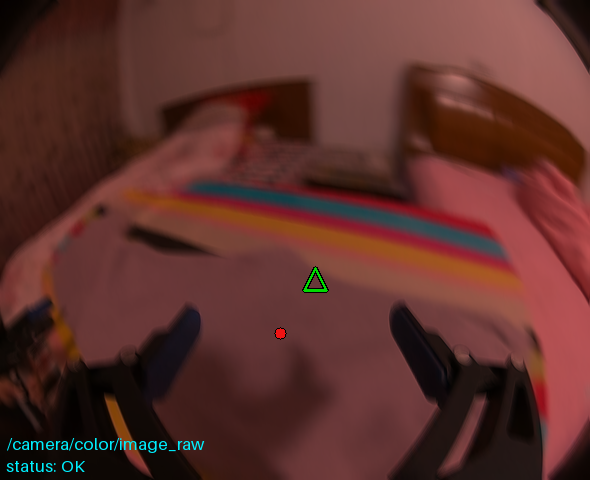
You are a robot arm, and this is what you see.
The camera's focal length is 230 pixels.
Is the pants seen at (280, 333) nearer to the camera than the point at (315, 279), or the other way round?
The pants seen at (280, 333) is closest.

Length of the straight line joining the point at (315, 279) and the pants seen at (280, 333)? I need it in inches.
roughly 3.2 in

